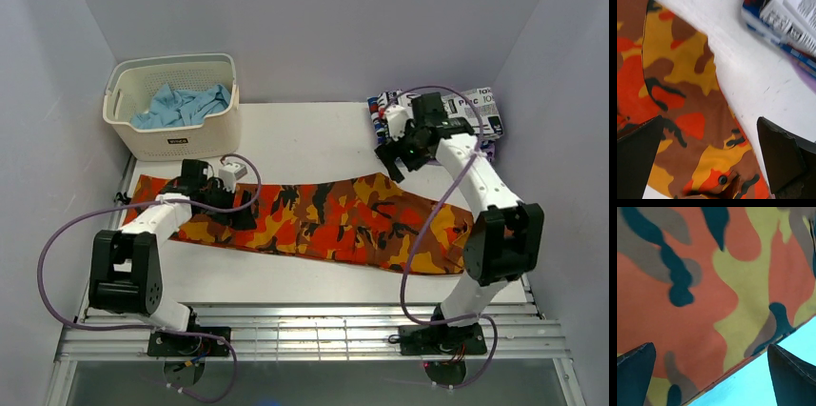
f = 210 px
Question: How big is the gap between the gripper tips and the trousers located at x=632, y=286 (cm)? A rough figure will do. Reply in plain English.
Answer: Distance is 8 cm.

